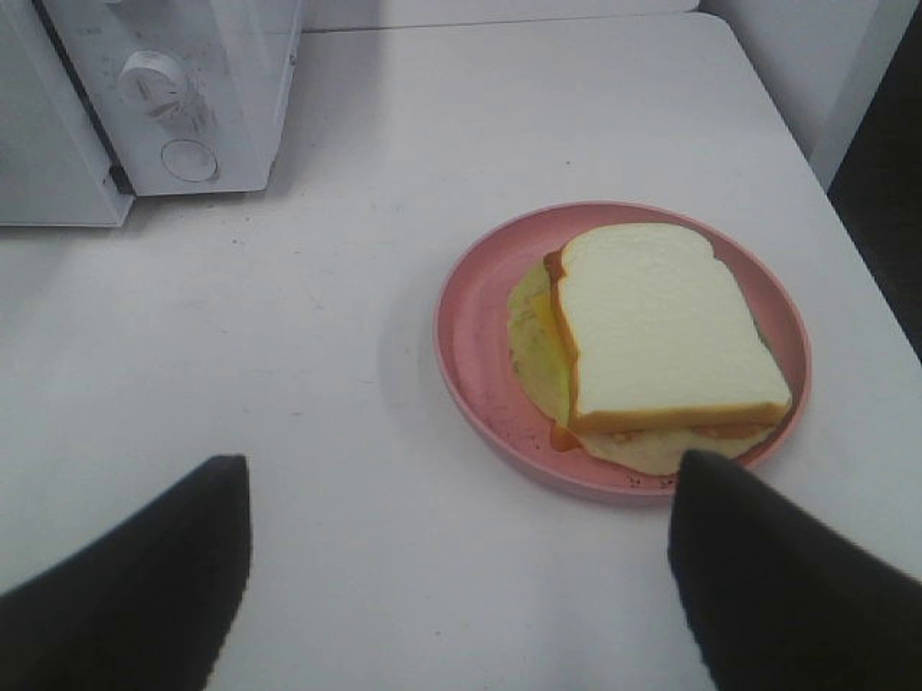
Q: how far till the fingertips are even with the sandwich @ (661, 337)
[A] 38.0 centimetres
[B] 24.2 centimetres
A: B
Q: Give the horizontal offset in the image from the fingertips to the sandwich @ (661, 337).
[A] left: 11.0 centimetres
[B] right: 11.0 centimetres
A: B
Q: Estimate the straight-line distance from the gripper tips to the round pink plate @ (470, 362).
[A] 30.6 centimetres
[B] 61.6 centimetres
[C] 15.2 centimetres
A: A
